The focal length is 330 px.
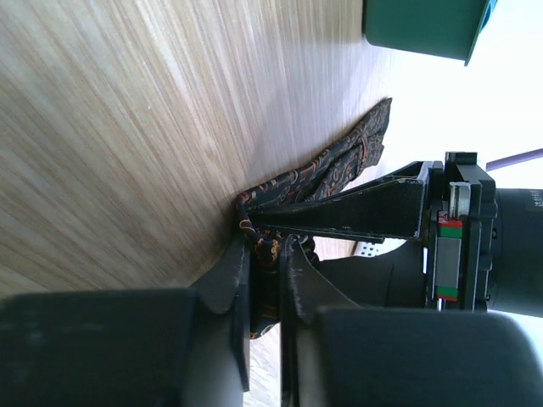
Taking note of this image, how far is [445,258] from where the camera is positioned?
124 millimetres

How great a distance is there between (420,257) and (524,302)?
0.153 feet

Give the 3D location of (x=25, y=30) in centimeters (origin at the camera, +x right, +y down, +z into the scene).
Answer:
(-4.6, -3.2, 6.1)

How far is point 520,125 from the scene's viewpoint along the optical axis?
1.950 feet

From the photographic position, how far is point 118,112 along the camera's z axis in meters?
0.083

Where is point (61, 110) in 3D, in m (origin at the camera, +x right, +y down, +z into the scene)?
(-0.045, -0.020, 0.070)

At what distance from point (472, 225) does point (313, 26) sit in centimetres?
13.0

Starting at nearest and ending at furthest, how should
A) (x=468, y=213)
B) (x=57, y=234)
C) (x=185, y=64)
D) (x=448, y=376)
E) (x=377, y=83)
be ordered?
(x=448, y=376)
(x=57, y=234)
(x=185, y=64)
(x=468, y=213)
(x=377, y=83)

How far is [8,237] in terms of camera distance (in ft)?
0.220

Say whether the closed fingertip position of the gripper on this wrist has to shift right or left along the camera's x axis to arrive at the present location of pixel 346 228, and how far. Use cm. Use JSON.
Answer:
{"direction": "right", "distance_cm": 3.3}

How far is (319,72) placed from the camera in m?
0.207

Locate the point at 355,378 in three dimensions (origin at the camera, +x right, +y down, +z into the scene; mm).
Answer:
(8, 16, 30)

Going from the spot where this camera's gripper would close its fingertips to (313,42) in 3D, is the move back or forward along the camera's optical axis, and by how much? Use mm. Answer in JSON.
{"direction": "forward", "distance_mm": 36}

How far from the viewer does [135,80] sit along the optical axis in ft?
0.280

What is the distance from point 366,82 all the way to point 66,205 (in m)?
0.326

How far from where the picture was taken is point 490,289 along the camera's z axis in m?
0.137

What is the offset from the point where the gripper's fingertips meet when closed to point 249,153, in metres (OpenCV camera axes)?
(-0.008, -0.040, 0.002)

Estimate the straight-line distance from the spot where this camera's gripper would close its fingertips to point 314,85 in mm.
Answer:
110

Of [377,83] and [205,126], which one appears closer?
[205,126]

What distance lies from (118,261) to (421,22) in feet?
0.848

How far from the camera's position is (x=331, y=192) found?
0.264m

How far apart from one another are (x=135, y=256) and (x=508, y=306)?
150 millimetres

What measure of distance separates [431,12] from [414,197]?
0.182 m

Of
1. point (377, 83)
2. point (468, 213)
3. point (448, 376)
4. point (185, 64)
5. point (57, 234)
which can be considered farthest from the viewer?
point (377, 83)

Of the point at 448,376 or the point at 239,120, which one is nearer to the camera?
the point at 448,376

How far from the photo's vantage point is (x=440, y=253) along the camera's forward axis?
125 millimetres

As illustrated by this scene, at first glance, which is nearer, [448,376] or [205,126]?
[448,376]
